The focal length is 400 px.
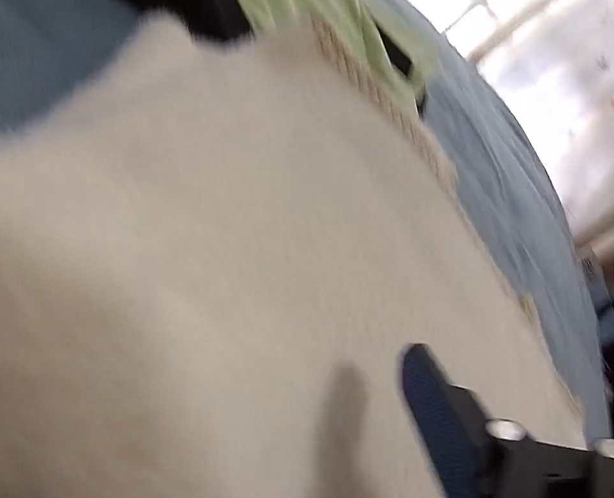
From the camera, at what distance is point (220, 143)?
0.493 feet

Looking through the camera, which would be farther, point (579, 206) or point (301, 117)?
point (579, 206)

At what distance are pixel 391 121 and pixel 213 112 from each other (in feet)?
0.424

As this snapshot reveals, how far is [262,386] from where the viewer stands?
4.20 inches

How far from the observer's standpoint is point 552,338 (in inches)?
17.47

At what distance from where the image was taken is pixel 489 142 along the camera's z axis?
2.023 ft

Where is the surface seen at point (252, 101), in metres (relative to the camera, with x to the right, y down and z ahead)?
(-0.025, -0.069, 0.175)

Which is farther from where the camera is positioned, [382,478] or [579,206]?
[579,206]

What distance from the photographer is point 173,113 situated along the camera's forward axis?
138mm

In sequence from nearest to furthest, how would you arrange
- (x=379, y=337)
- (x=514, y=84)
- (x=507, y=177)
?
(x=379, y=337), (x=507, y=177), (x=514, y=84)

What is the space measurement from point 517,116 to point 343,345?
1280 mm

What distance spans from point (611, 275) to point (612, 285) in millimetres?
48

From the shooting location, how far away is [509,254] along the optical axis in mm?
432

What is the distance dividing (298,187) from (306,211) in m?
0.012

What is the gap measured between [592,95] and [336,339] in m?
1.349

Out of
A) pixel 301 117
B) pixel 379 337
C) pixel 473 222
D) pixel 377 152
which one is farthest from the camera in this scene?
pixel 473 222

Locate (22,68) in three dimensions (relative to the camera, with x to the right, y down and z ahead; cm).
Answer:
(-11.9, -7.8, 12.2)

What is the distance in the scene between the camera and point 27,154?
8.8 centimetres

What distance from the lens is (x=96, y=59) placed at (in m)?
0.152

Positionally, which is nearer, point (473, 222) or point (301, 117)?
point (301, 117)

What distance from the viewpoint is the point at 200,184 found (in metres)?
0.134

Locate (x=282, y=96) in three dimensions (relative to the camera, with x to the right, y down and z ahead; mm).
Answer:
(-12, -78, 191)

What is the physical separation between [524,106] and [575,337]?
841mm
